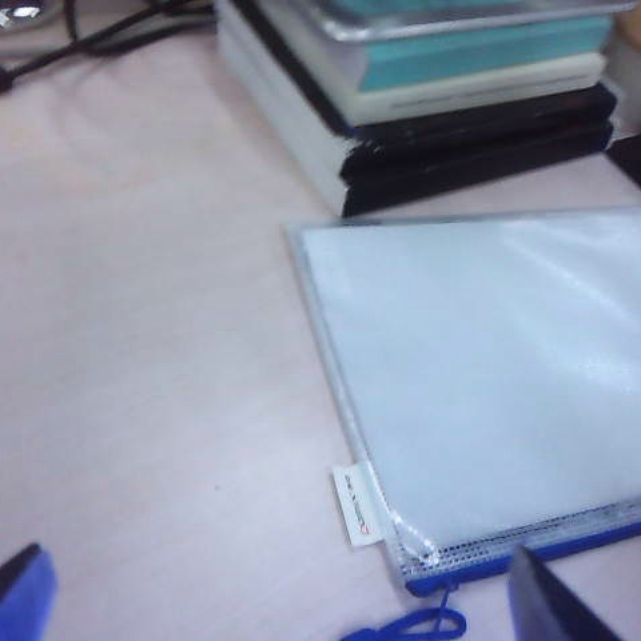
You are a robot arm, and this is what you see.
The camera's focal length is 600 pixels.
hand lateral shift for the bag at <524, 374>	Right by 13 cm
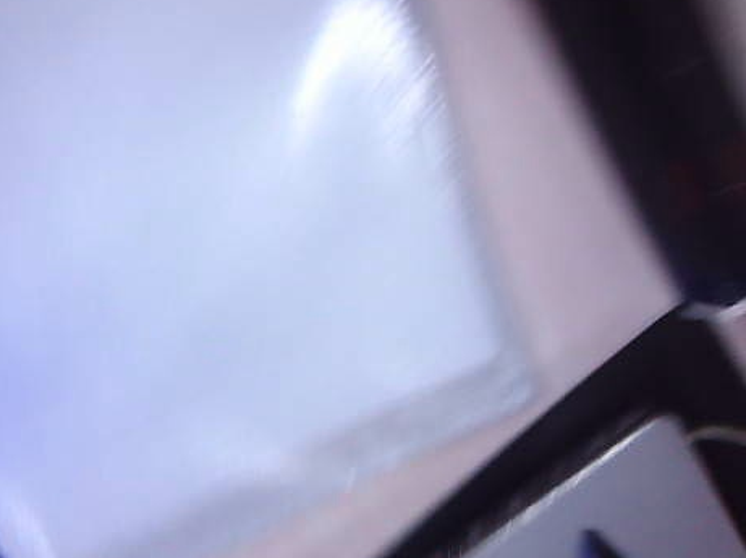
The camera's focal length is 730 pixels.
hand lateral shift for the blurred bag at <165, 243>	Left by 7 cm
